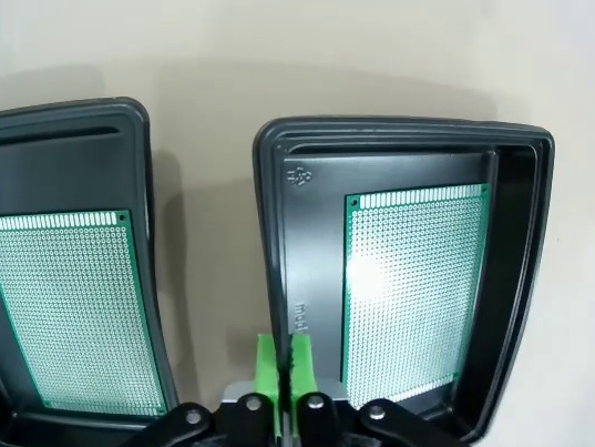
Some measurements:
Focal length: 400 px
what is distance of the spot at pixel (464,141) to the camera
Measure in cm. 13.2 cm
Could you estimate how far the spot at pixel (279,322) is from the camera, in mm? 128 mm
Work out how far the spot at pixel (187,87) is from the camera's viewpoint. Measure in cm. 15.1 cm
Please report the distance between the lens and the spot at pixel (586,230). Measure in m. 0.210 m
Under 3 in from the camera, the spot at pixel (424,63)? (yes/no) No
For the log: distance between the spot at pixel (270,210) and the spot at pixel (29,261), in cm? 13.0 cm
